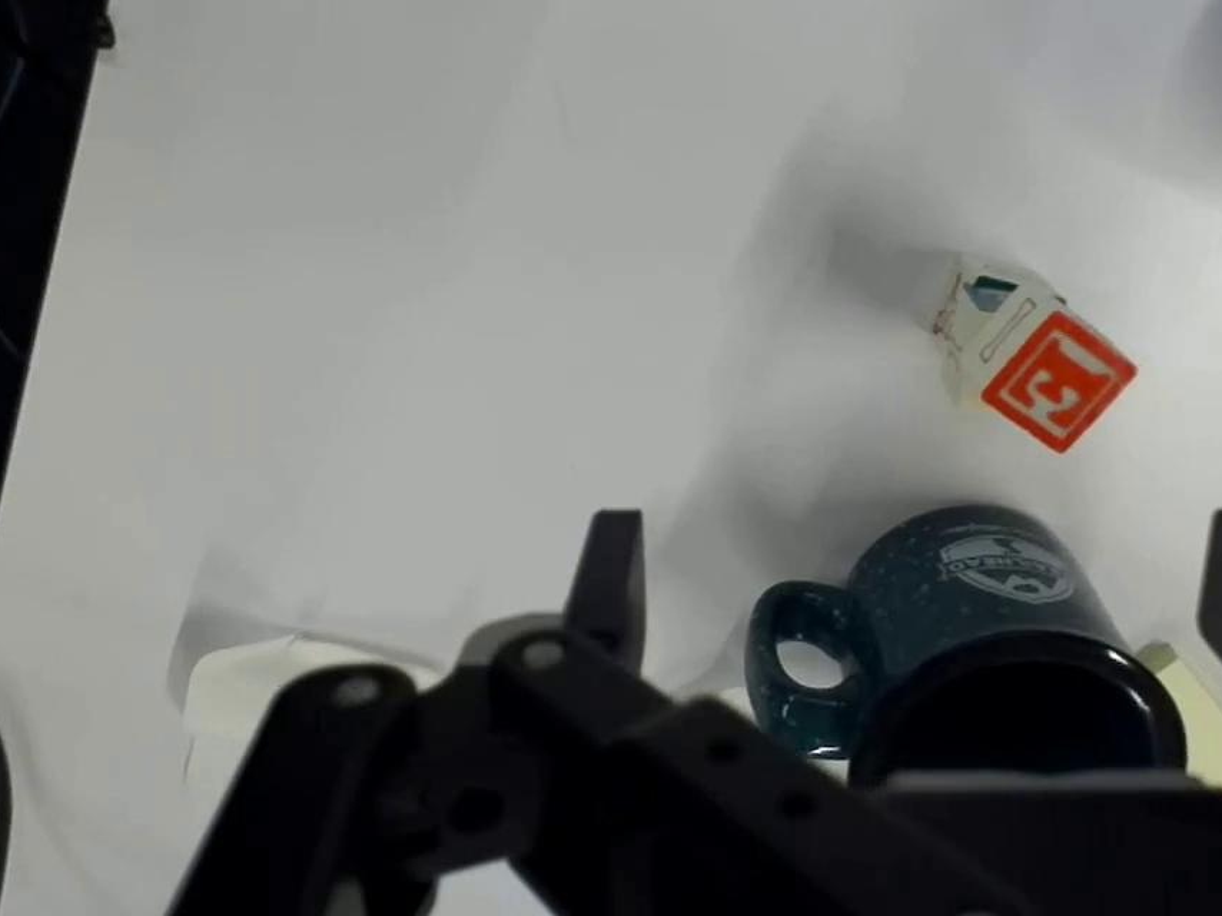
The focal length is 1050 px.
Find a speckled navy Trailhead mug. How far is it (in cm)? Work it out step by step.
Location: (927, 703)
Endpoints: (746, 655), (1116, 633)
Span in the image = √((1116 − 746)² + (655 − 633)²) = 371 px
True span ≈ 11.5 cm
Depth = focal length × true span ÷ span in the image = 1050 × 11.5 ÷ 371 = 32.5 cm
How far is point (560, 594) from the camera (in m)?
0.403
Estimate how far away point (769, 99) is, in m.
0.332
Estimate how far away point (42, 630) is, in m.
0.410
